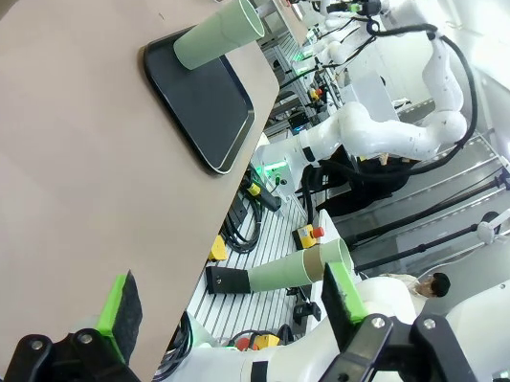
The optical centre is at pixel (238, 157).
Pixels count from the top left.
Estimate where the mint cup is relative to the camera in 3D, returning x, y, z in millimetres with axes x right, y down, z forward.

(-3, -219, 555)

